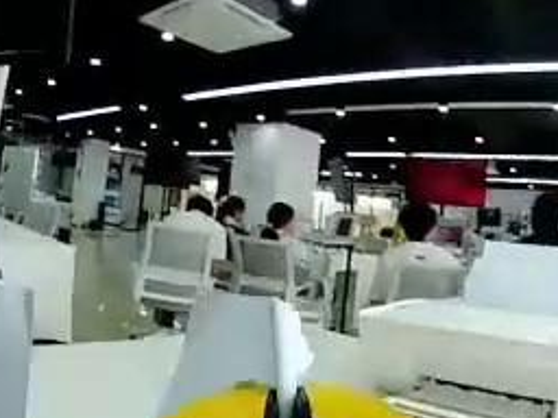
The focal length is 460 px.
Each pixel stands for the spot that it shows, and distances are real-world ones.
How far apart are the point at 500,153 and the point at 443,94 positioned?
110.8cm

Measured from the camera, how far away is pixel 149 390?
635mm

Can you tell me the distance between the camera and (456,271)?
243.9cm

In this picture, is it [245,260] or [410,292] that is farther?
[245,260]

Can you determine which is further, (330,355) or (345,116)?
(345,116)

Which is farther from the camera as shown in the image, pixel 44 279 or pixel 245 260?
pixel 245 260

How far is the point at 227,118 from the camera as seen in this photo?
5176mm

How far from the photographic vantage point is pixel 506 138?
5.043 metres

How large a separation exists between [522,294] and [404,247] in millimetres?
1752

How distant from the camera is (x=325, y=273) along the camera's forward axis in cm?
369.1

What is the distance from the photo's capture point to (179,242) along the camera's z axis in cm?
285.1

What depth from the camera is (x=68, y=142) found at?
493.1 centimetres

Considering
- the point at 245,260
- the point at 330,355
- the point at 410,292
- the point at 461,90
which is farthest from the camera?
the point at 461,90

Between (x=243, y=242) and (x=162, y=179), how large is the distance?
205.7cm

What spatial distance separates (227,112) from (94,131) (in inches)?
63.13

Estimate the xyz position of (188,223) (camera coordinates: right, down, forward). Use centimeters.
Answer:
(-58.0, 9.4, 291.2)

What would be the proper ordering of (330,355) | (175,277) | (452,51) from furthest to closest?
1. (452,51)
2. (175,277)
3. (330,355)

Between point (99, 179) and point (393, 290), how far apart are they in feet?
12.215

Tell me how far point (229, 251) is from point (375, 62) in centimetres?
258.0

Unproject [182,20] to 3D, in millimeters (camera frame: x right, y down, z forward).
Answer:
(-776, -1486, 3363)

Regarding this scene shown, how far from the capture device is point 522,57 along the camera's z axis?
3.776 m

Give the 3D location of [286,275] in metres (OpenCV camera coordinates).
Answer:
(0.051, 0.448, 3.066)

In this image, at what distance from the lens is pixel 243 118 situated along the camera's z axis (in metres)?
5.271
